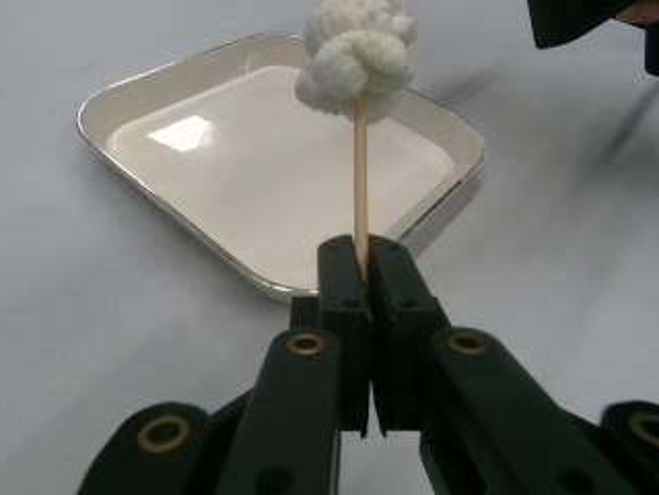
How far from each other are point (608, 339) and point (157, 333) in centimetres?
17.1

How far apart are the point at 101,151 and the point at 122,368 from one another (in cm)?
8.9

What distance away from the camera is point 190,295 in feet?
0.525

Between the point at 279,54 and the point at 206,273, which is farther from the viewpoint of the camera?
the point at 279,54

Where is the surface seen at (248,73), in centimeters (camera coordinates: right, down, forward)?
(-4.8, -10.2, 26.1)

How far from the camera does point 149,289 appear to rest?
0.159m

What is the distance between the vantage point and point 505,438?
1.99 inches

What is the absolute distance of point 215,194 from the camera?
0.631 ft

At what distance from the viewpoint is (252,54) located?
0.853 feet

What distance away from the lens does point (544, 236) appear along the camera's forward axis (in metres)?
0.214

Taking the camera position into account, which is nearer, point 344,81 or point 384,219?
point 344,81

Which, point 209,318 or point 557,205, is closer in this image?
point 209,318

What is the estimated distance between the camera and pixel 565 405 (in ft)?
0.514

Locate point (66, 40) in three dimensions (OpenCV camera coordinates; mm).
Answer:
(-157, -124, 259)

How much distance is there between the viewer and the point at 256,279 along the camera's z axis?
0.148 metres

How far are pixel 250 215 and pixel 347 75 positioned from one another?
0.092 meters
